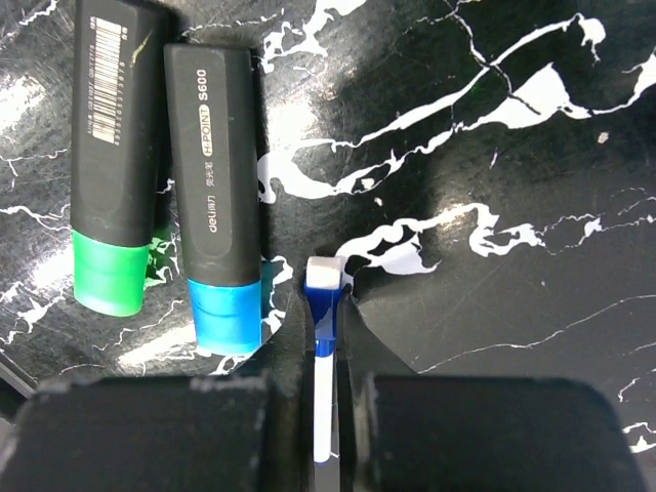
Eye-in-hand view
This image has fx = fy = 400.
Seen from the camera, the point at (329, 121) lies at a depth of 121 millimeters.
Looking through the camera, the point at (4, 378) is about 208 millimeters away.
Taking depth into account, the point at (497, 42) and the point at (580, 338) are 109 millimeters apart.
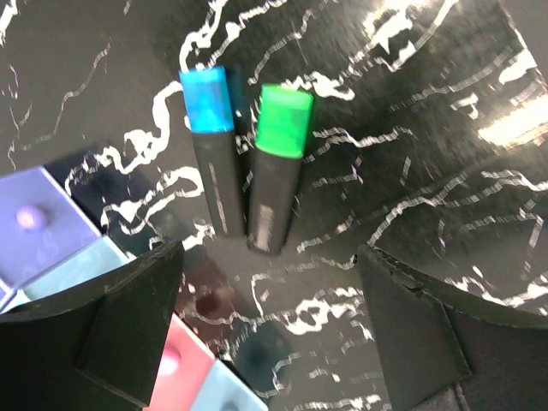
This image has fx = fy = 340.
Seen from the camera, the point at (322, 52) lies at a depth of 167 millimeters.
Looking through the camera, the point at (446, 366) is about 76 millimeters away.
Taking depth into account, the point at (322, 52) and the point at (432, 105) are 60 millimeters apart.
